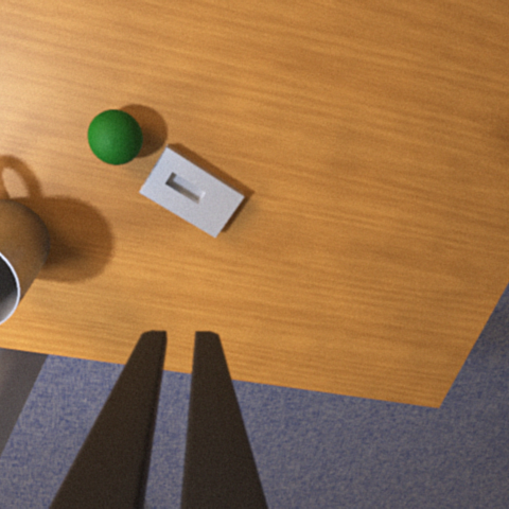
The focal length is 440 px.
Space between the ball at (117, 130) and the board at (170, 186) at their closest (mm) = 16
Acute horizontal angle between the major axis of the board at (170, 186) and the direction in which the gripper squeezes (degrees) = 33
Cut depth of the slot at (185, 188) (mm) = 9
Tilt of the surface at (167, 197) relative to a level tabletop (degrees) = 0
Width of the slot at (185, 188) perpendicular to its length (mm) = 12
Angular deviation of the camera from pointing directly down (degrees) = 26
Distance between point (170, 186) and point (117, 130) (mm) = 63
